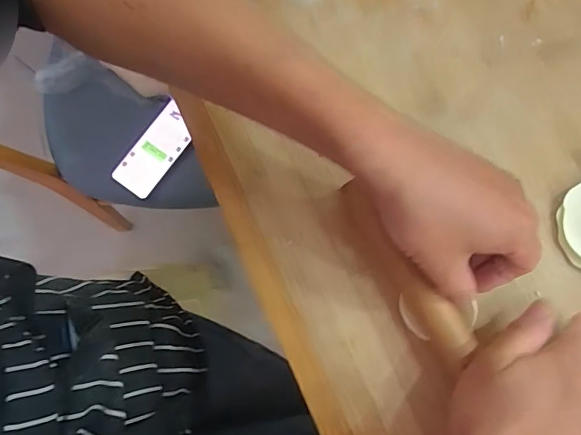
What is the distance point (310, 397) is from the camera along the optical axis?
306 mm

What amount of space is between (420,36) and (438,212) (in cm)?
19.9

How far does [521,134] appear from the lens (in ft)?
1.107

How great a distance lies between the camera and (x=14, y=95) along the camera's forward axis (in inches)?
43.57

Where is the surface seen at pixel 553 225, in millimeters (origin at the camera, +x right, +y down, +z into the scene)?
(199, 6, 318)

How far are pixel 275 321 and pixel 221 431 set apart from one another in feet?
0.728

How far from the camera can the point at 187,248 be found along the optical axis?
114.6cm

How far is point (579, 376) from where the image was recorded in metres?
0.249

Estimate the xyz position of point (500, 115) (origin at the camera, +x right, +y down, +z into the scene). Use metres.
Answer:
(0.169, -0.082, 0.342)

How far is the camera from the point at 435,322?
28.6 centimetres

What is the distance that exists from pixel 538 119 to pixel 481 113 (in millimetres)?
46

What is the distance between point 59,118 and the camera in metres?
0.697

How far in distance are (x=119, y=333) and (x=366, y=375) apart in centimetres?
26.5

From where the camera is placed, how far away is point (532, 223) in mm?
232

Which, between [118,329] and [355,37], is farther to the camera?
[118,329]

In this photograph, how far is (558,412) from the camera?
0.234m

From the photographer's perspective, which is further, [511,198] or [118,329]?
[118,329]

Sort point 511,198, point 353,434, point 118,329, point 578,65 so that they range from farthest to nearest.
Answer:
point 118,329
point 578,65
point 353,434
point 511,198

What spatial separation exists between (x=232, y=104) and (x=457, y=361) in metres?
0.215

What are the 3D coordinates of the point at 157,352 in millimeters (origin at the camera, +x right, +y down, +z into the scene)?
(-136, 139, 465)

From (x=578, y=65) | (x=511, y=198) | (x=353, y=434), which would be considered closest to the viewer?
(x=511, y=198)

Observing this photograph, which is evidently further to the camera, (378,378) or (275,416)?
(275,416)
